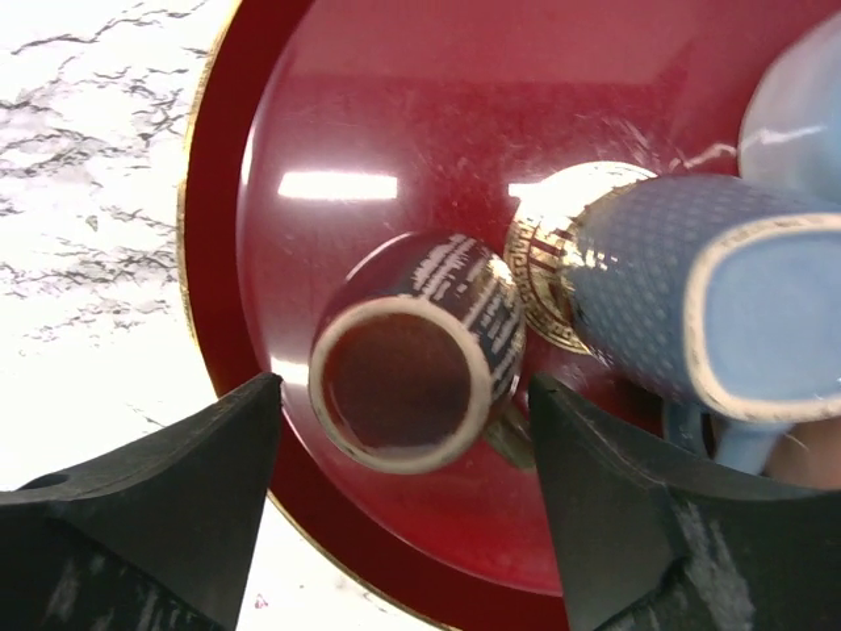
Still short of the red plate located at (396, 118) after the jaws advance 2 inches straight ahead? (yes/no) Yes
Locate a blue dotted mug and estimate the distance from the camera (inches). (683, 296), 4.1 inches
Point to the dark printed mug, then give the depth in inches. (414, 375), 4.5 inches
